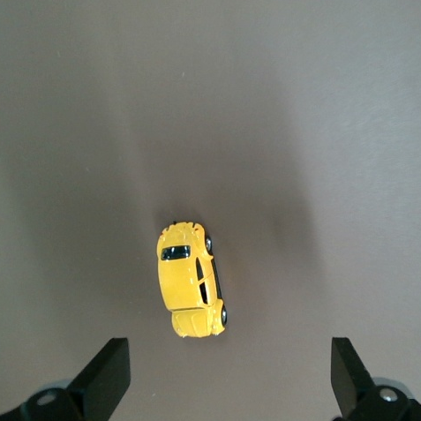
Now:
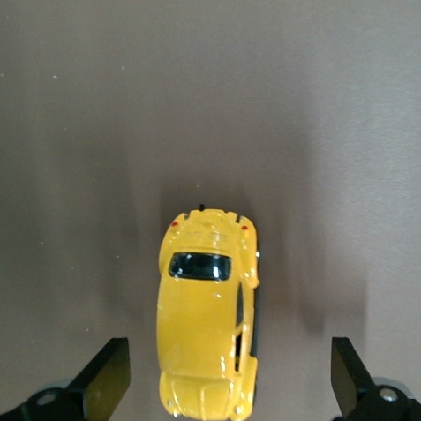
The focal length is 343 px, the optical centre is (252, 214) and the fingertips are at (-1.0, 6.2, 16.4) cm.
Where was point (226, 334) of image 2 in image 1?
[193, 283]
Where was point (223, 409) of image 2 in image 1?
[206, 328]
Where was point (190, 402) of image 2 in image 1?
[188, 327]
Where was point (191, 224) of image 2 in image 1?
[170, 232]
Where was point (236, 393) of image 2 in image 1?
[210, 317]
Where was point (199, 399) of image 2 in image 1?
[192, 324]
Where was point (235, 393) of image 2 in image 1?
[209, 317]
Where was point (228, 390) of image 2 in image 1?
[205, 316]
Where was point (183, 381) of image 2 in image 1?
[181, 315]
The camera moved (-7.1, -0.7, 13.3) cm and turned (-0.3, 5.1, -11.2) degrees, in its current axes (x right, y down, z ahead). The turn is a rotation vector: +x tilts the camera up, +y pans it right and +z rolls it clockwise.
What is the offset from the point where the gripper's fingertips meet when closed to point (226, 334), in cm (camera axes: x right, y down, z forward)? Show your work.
Same point in image 1: (193, 283)
Lens distortion: small
With the camera's turn undone = (193, 283) rotated by (0.3, -5.1, 11.2) degrees = (149, 267)
Parallax in x = 149 − 226 = -77 px
Pixels from centre = 149 − 252 = -103 px
Depth = (focal length × move right − pixels from centre × move ahead) / parallax = (343 × (-7.1) − (-103) × 13.3) / (-77) = (-2435.3 − (-1369.9)) / (-77) = -1065.4 / (-77) = 13.8 cm
Right of the camera = (x − centre x) × depth / focal length = (226 − 252) × 13.8 / 343 = -1.0 cm
Down from the camera = (y − centre y) × depth / focal length = (334 − 214) × 13.8 / 343 = 4.8 cm
Offset = (right, down, depth) − fingertips = (-1.0, 4.8, 13.8) − (-1.0, 6.2, 16.4) = (0.0, -1.4, -2.6) cm
If I closed now, would that point be between the fingertips? maybe
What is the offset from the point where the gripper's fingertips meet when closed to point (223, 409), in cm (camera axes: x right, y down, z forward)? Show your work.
Same point in image 1: (206, 328)
Lens distortion: small
With the camera's turn undone = (206, 328) rotated by (0.3, -5.1, 11.2) degrees = (153, 314)
Parallax in y = 314 − 409 = -95 px
Pixels from centre = 314 − 214 = 100 px
Depth = (focal length × move down − pixels from centre × move ahead) / parallax = (343 × (-0.7) − 100 × 13.3) / (-95) = (-240.1 − 1330) / (-95) = -1570.1 / (-95) = 16.5 cm
Right of the camera = (x − centre x) × depth / focal length = (223 − 252) × 16.5 / 343 = -1.4 cm
Down from the camera = (y − centre y) × depth / focal length = (409 − 214) × 16.5 / 343 = 9.4 cm
Offset = (right, down, depth) − fingertips = (-1.4, 9.4, 16.5) − (-1.0, 6.2, 16.4) = (-0.4, 3.2, 0.1) cm
If I closed now, would that point be between the fingertips? no
